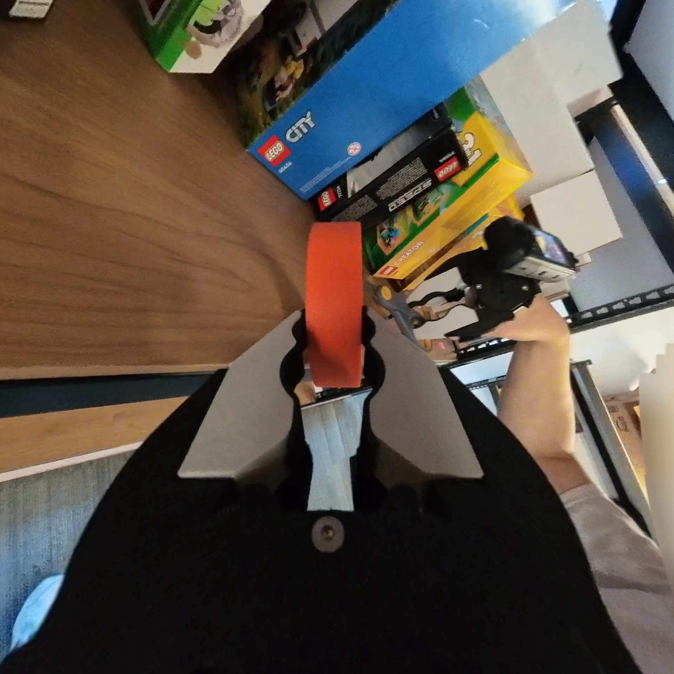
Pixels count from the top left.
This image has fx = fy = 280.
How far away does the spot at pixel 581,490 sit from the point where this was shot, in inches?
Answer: ~14.2 inches
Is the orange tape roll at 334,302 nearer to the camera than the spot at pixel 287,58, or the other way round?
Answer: the orange tape roll at 334,302
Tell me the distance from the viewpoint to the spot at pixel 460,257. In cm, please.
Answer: ~32.9 centimeters
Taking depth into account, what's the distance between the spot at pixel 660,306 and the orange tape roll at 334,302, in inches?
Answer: ~40.7 inches
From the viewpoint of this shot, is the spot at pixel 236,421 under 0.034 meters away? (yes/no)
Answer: no
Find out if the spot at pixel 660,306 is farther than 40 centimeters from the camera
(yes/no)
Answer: yes
